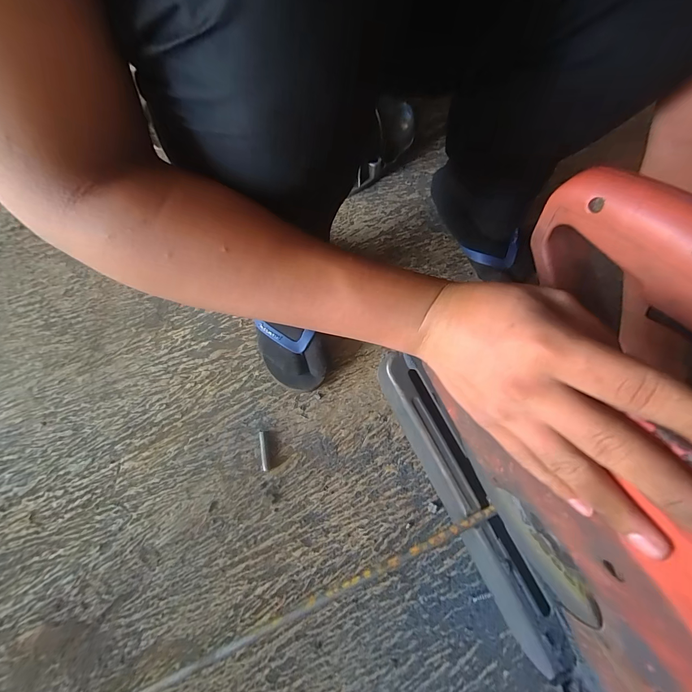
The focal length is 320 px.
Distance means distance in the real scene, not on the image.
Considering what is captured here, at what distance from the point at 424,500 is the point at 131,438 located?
1.472 feet

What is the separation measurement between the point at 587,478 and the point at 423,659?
0.45 meters

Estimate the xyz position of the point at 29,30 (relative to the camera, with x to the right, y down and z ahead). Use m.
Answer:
(-0.120, -0.120, 0.120)

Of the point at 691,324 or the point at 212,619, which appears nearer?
the point at 691,324

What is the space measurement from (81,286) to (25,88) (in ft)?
1.76

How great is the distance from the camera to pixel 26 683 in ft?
1.38

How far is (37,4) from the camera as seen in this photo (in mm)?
118

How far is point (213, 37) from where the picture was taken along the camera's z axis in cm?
11.8

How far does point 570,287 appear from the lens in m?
0.24

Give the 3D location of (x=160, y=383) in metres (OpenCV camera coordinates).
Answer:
(-0.295, 0.059, 0.517)

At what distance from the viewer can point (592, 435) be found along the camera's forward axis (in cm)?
13.8

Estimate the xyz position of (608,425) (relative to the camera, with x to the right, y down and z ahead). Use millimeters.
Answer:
(108, 33, 134)

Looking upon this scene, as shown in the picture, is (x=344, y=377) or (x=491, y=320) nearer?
(x=491, y=320)

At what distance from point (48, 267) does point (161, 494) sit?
1.433 ft

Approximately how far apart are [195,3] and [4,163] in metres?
0.11

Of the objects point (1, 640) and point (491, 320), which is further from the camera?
point (1, 640)

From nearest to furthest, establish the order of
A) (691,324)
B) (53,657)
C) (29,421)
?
(691,324)
(53,657)
(29,421)

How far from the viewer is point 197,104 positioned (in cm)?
14.5

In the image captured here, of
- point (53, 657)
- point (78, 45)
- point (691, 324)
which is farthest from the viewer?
point (53, 657)

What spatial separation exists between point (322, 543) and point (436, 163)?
68.0cm

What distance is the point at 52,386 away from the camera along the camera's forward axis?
512mm

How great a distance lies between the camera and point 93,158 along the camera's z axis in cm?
15.2

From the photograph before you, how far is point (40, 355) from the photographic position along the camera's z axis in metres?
0.52
